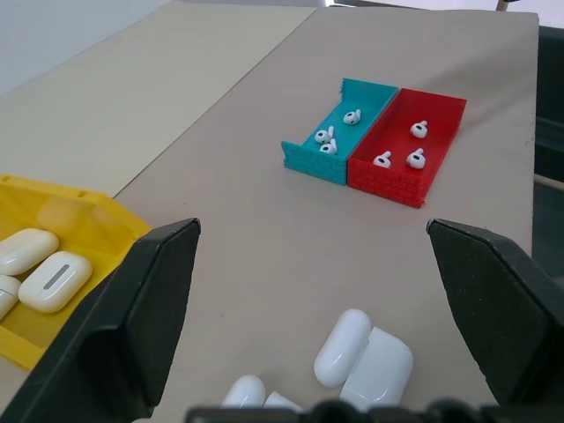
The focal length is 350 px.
Of pixel <238, 78> and pixel <232, 218>, the shallower in depth is pixel <232, 218>.
Between pixel <518, 208> and pixel <149, 233>, the more distant from the lens is pixel <518, 208>.
Measured from the camera, the farther of pixel <337, 205> and pixel <247, 379> is pixel <337, 205>.
Pixel <238, 78> lies at a distance from pixel <518, 208> of about 39.6 centimetres.
